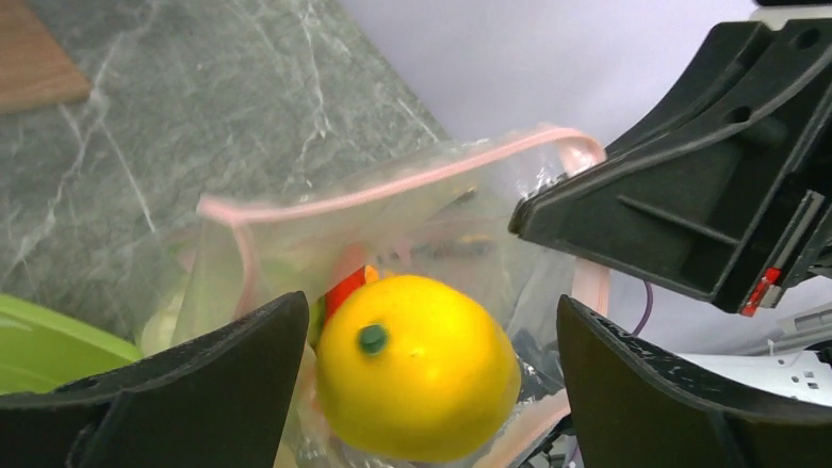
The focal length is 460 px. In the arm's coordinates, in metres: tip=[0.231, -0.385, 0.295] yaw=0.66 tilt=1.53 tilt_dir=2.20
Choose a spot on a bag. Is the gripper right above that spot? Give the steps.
Bag: at (466, 192)
Spot straight below the gripper: (199, 453)
Error right in the picture ≈ -0.002 m
Error up in the picture ≈ 0.035 m
Picture right, in the arm's axes = (cos(yaw), sin(yaw)) = (cos(0.66), sin(0.66)) = (0.790, 0.613)
Picture up, in the arm's axes = (-sin(yaw), cos(yaw)) = (-0.613, 0.790)
Move = error right · picture right + error up · picture up = -0.002 · (0.790, 0.613) + 0.035 · (-0.613, 0.790) = (-0.023, 0.026) m
New position = tip + move = (0.231, -0.385) + (-0.023, 0.026) = (0.208, -0.359) m
Distance to move = √((-0.023)² + 0.026²) = 0.035 m
Lined up (within 0.02 m)? 0.035 ≥ 0.02, so no
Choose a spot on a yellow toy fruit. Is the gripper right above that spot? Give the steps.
Yellow toy fruit: at (412, 387)
Spot straight below the gripper: (199, 453)
Error right in the picture ≈ -0.001 m
Error up in the picture ≈ -0.026 m, after correcting for the viewing angle (in raw pixels, the point is above the landing spot)
Picture right, in the arm's axes = (cos(yaw), sin(yaw)) = (cos(0.66), sin(0.66)) = (0.790, 0.613)
Picture up, in the arm's axes = (-sin(yaw), cos(yaw)) = (-0.613, 0.790)
Move = error right · picture right + error up · picture up = -0.001 · (0.790, 0.613) + (-0.026) · (-0.613, 0.790) = (0.015, -0.021) m
New position = tip + move = (0.231, -0.385) + (0.015, -0.021) = (0.246, -0.406) m
Distance to move = √(0.015² + (-0.021)²) = 0.026 m
Lined up (within 0.02 m)? 0.026 ≥ 0.02, so no
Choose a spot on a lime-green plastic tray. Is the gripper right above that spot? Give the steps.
Lime-green plastic tray: at (58, 350)
Spot straight below the gripper: (199, 453)
Error right in the picture ≈ -0.100 m
Error up in the picture ≈ 0.029 m
Picture right, in the arm's axes = (cos(yaw), sin(yaw)) = (cos(0.66), sin(0.66)) = (0.790, 0.613)
Picture up, in the arm's axes = (-sin(yaw), cos(yaw)) = (-0.613, 0.790)
Move = error right · picture right + error up · picture up = -0.100 · (0.790, 0.613) + 0.029 · (-0.613, 0.790) = (-0.097, -0.038) m
New position = tip + move = (0.231, -0.385) + (-0.097, -0.038) = (0.134, -0.423) m
Distance to move = √((-0.097)² + (-0.038)²) = 0.104 m
Lined up (within 0.02 m)? 0.104 ≥ 0.02, so no
